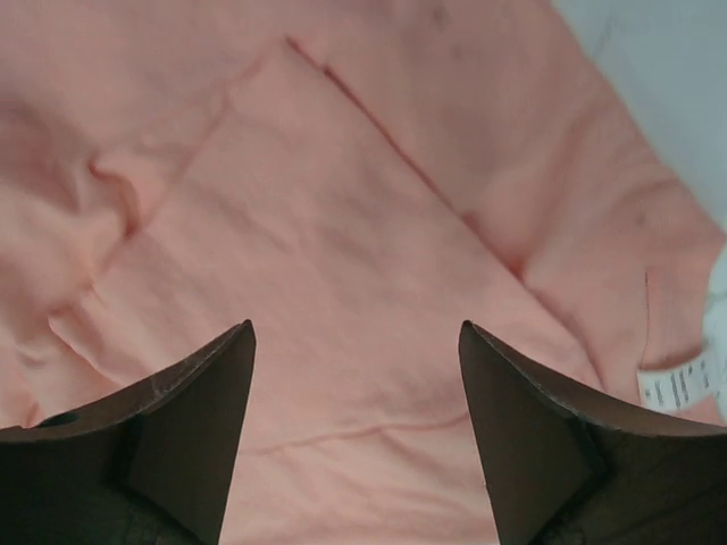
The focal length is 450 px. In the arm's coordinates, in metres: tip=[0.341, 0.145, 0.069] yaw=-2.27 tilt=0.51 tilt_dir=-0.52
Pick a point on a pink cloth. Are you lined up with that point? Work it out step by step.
Pink cloth: pixel (359, 176)
Where the gripper would land: (369, 276)
Gap right in the image ≈ -0.005 m
Gap up in the image ≈ 0.044 m
Image right, in the arm's axes = (cos(yaw), sin(yaw)) = (cos(-2.27), sin(-2.27)) = (-0.644, -0.765)
Image up, in the arm's axes = (-sin(yaw), cos(yaw)) = (0.765, -0.644)
Move = gap right × image right + gap up × image up = -0.005 × (-0.644, -0.765) + 0.044 × (0.765, -0.644) = (0.037, -0.025) m
Target = tip + move = (0.341, 0.145) + (0.037, -0.025) = (0.378, 0.120) m
Distance to move = √(0.037² + (-0.025)²) = 0.045 m
Lined up (within 0.02 m)? 0.045 ≥ 0.02, so no
